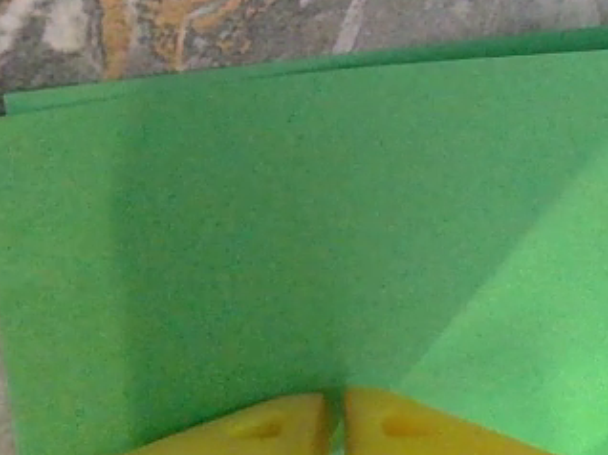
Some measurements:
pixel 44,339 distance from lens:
2.8 inches
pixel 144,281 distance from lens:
2.9 inches
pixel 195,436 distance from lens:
3.1 inches
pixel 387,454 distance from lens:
2.9 inches
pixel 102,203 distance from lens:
2.6 inches
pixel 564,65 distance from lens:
3.5 inches
